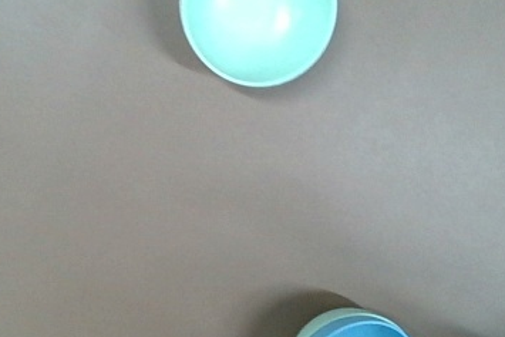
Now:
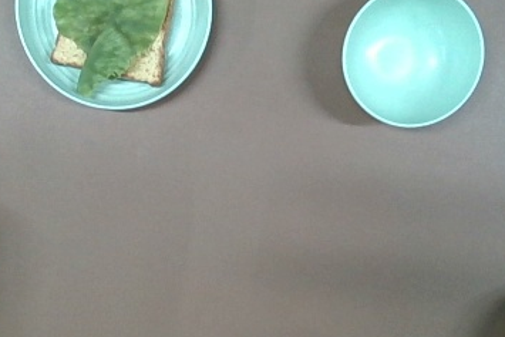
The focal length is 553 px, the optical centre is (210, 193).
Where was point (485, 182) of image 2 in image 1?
[303, 171]
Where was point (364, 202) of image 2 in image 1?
[174, 154]
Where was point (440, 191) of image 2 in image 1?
[255, 165]
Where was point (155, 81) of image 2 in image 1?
out of view
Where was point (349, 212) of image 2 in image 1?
[154, 159]
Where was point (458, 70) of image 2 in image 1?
[304, 40]
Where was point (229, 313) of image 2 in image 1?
out of view
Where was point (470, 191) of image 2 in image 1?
[285, 175]
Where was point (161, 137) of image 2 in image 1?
out of view
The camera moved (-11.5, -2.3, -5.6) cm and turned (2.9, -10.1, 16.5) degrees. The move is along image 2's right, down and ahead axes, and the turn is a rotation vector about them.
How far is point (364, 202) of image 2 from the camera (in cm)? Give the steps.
Same point in image 1: (174, 154)
Lens distortion: small
With the camera's turn undone = (174, 154) rotated by (-2.9, 10.1, -16.5) degrees = (265, 180)
Parallax in x = 265 - 364 = -99 px
Pixels from centre = 265 - 210 = 55 px
Depth = (focal length × move right - pixels from centre × move ahead) / parallax = (553 × (-11.5) - 55 × (-5.6)) / (-99) = (-6359.5 - (-308)) / (-99) = -6051.5 / (-99) = 61.1 cm
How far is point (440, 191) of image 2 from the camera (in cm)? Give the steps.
Same point in image 1: (255, 165)
Lens distortion: small
With the camera's turn undone = (255, 165) rotated by (-2.9, 10.1, -16.5) degrees = (348, 166)
Parallax in x = 348 - 440 = -92 px
Pixels from centre = 348 - 210 = 138 px
Depth = (focal length × move right - pixels from centre × move ahead) / parallax = (553 × (-11.5) - 138 × (-5.6)) / (-92) = (-6359.5 - (-772.8)) / (-92) = -5586.7 / (-92) = 60.7 cm
